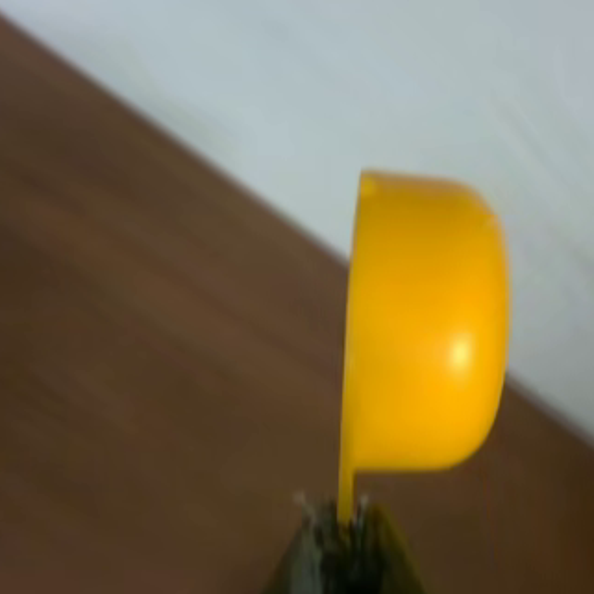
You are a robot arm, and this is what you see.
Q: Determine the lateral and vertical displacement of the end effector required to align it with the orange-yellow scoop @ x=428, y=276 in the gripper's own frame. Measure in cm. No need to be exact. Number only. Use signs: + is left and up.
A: [-1, +3]
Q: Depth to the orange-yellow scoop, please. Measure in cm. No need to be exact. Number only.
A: 10
